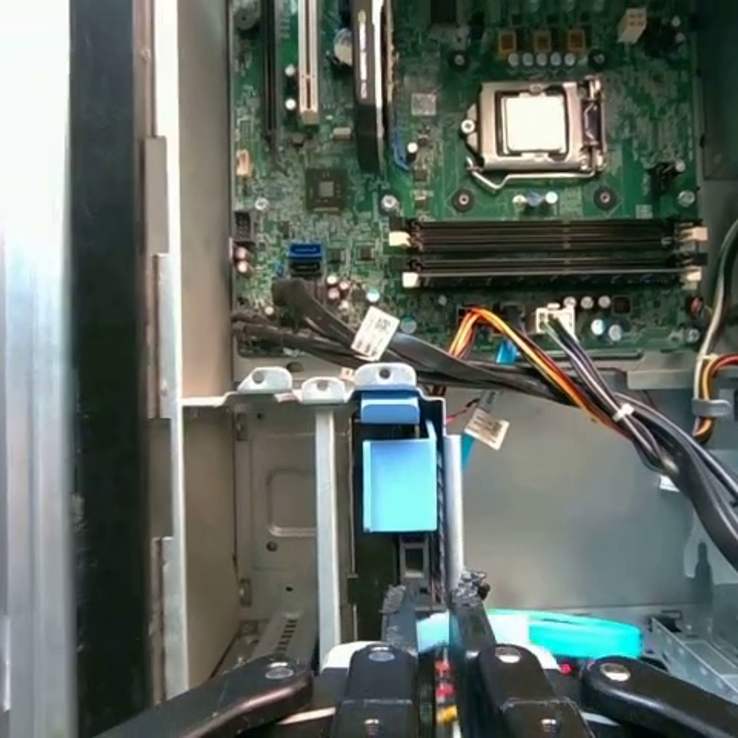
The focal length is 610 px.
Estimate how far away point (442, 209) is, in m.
0.32
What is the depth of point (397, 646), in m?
0.12
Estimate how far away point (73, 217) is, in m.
0.16
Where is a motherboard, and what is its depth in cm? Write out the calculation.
Pixel: (443, 157)
Endpoints: (234, 178), (698, 178)
Span in pixels = 698 − 234 = 464 px
Real span ≈ 24.4 cm
Distance from the camera = focal length × real span ÷ span in pixels = 610 × 24.4 ÷ 464 = 32.1 cm
